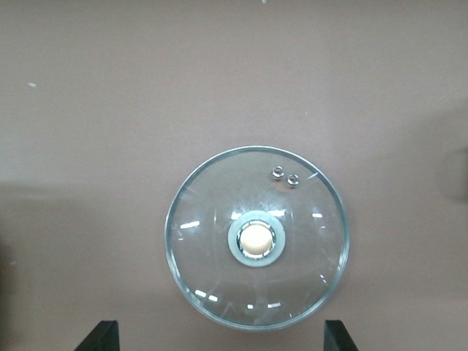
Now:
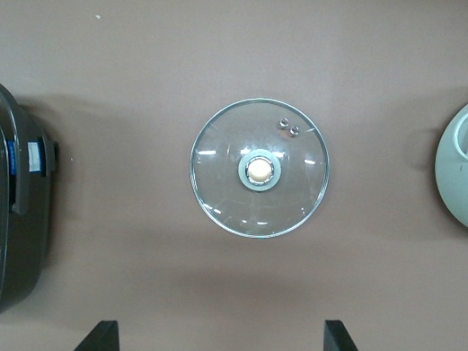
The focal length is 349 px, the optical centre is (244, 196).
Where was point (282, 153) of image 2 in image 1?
[282, 212]
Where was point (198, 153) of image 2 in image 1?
[174, 228]
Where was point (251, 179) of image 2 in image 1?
[246, 254]
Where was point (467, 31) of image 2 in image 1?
out of view
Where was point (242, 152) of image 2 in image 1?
[229, 218]
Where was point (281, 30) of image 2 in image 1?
[254, 62]
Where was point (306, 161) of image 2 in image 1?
[315, 215]
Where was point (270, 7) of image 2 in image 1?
[237, 40]
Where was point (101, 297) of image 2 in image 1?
out of view
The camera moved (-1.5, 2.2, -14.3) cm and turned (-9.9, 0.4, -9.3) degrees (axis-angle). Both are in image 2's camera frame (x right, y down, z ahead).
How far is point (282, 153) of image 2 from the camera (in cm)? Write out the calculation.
Match in image 1: (282, 212)
Lens distortion: small
With the camera's turn undone = (282, 212) rotated by (9.9, -0.4, 9.3) degrees = (282, 158)
Disparity in y = 158 - 153 = 5 px, too small to triangulate
Depth by eye ≈ 60.1 cm
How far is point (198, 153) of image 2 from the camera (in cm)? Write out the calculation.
Match in image 1: (174, 228)
Lens distortion: small
With the camera's turn undone = (174, 228) rotated by (9.9, -0.4, 9.3) degrees = (172, 156)
Disparity in x = 172 - 198 = -26 px
Pixels from centre = 172 - 244 = -72 px
Depth = (focal length * move right - pixels from centre * move ahead) / disparity = (349 * (-1.5) - (-72) * (-14.3)) / (-26) = (-523.5 - 1029.6) / (-26) = -1553.1 / (-26) = 59.7 cm
